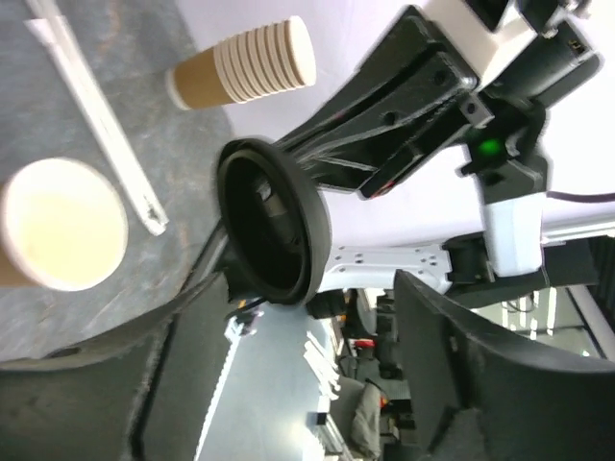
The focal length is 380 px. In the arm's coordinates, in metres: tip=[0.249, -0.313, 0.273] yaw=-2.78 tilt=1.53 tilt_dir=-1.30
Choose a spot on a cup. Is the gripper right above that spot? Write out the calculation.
Cup: at (64, 223)
Going straight down, the gripper lands: left of the picture
Offset right in the picture ≈ 0.001 m
Offset up in the picture ≈ 0.073 m
Picture right, in the arm's axes = (cos(yaw), sin(yaw)) = (cos(-2.78), sin(-2.78)) = (-0.935, -0.354)
Picture up, in the arm's axes = (-sin(yaw), cos(yaw)) = (0.354, -0.935)
Move = offset right × picture right + offset up × picture up = 0.001 × (-0.935, -0.354) + 0.073 × (0.354, -0.935) = (0.025, -0.069) m
Target = tip + move = (0.249, -0.313) + (0.025, -0.069) = (0.274, -0.382) m
Length of the move = √(0.025² + (-0.069)²) = 0.073 m
Lined up (within 0.02 m)? 0.073 ≥ 0.02, so no
